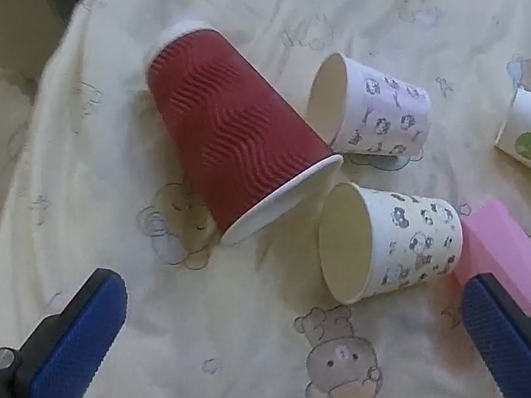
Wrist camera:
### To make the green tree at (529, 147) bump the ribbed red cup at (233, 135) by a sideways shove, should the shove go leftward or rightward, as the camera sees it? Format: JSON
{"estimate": "leftward"}

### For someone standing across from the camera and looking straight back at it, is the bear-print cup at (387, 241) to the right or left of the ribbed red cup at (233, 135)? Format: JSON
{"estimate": "left"}

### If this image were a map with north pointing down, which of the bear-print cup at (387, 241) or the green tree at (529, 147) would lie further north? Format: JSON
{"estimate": "the bear-print cup"}

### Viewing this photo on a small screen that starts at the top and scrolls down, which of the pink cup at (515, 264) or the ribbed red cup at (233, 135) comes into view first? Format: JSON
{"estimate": "the ribbed red cup"}

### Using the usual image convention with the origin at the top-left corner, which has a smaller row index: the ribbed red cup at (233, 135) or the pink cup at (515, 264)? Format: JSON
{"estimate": "the ribbed red cup"}

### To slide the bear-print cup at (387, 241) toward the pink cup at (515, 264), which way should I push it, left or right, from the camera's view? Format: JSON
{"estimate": "right"}

